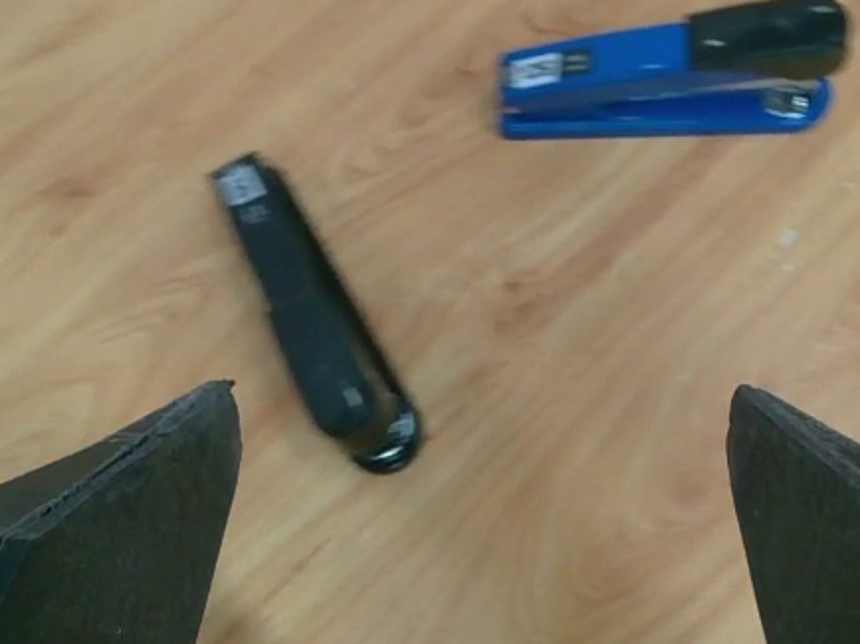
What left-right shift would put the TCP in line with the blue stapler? 95 mm to the right
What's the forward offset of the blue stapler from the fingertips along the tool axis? around 212 mm
